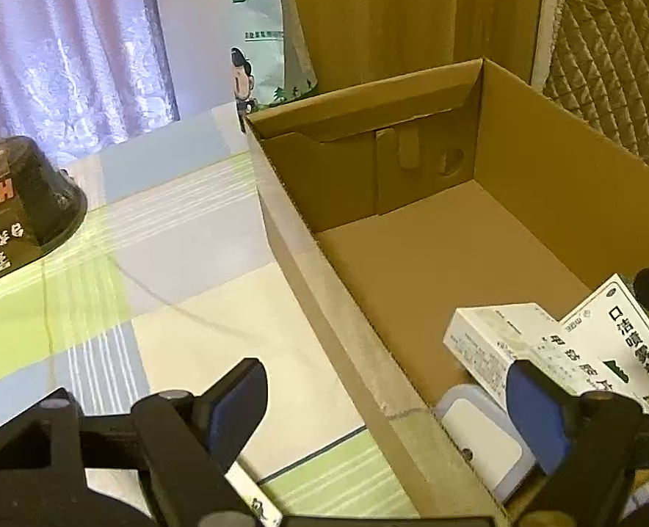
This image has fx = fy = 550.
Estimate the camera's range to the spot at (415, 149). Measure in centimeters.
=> about 45.4 centimeters
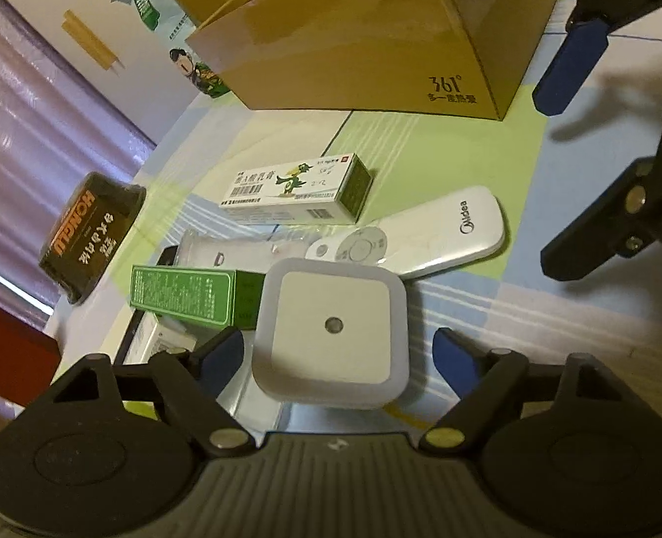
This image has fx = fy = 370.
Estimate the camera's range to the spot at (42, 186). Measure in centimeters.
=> about 106.5 centimeters
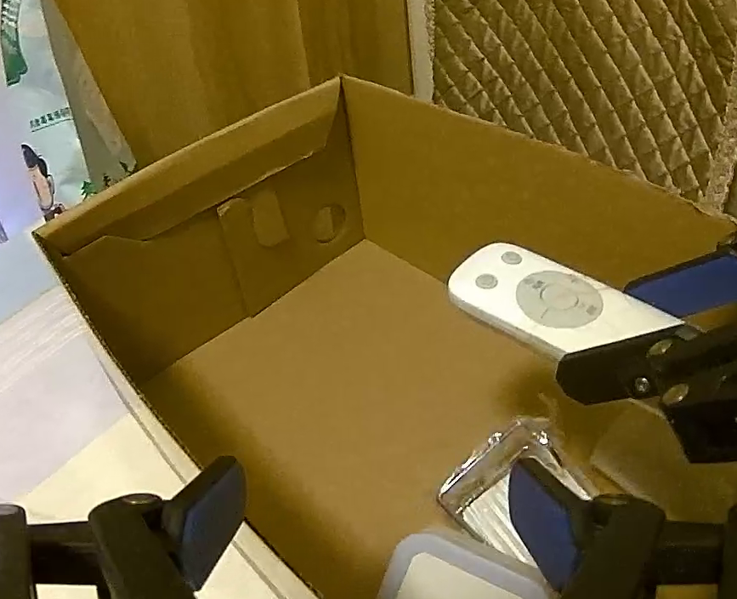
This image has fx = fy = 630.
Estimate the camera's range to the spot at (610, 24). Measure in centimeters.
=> about 59.5 centimeters
